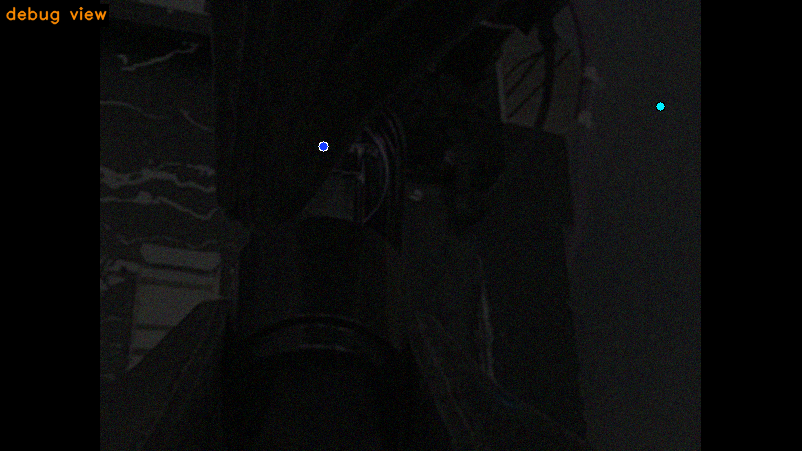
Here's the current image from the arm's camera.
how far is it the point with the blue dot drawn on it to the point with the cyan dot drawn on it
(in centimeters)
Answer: About 49.2 cm
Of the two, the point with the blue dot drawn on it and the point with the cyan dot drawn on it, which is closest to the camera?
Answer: The point with the blue dot drawn on it
